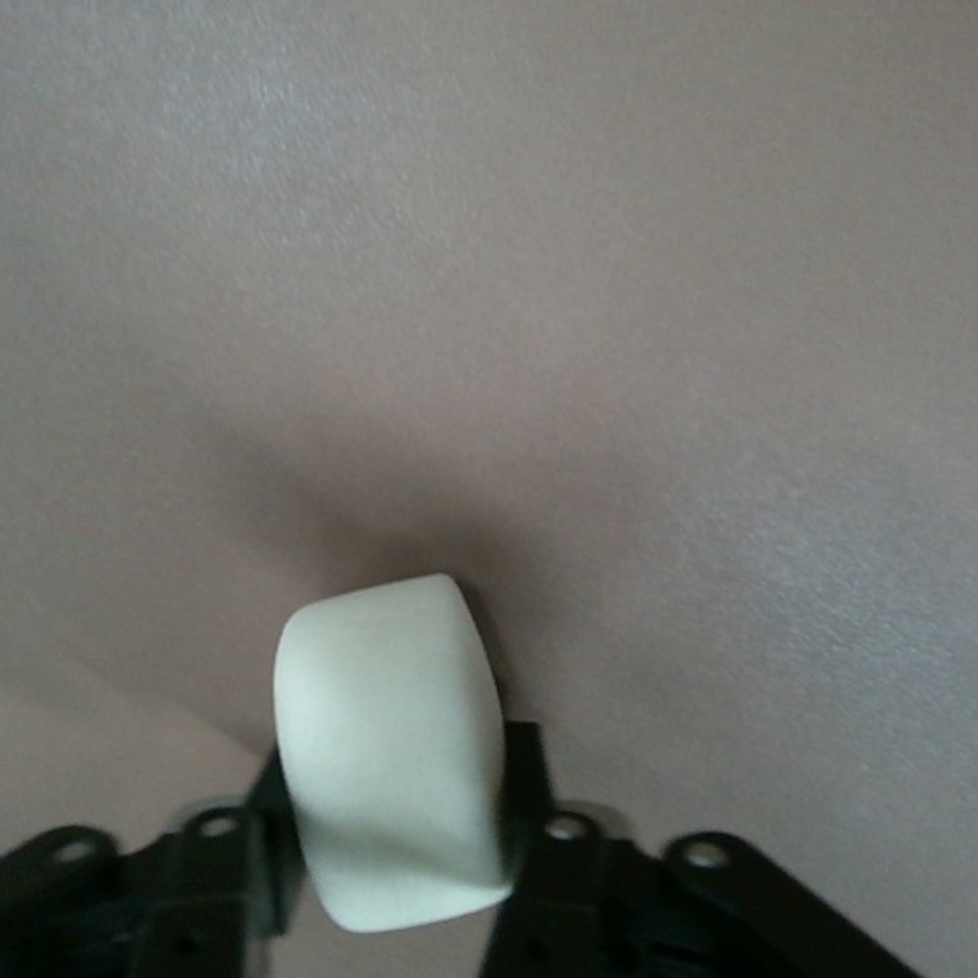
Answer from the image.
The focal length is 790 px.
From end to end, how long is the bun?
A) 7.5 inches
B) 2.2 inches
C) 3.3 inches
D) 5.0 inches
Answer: B
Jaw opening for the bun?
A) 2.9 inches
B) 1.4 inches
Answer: B
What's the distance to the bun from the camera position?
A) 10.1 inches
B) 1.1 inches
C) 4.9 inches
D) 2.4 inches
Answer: C
